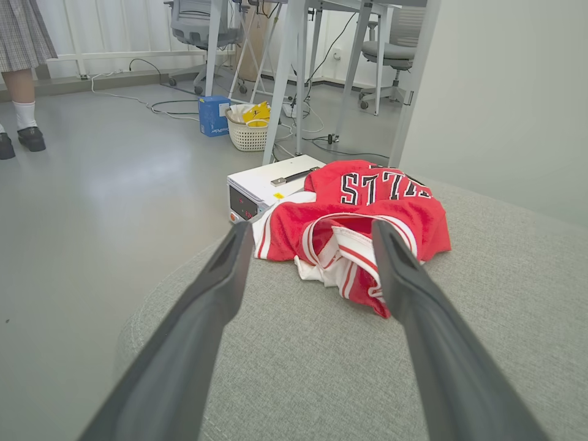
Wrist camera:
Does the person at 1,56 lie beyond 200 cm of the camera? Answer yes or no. No.
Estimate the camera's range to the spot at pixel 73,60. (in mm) That's 2330 mm.
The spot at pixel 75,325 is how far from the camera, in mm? I'd estimate 695 mm.
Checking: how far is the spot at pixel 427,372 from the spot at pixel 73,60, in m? Just about 3.187 m.
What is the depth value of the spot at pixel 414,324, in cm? Around 7.3 cm.
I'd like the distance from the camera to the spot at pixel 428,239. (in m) Roughly 0.285 m from the viewpoint.
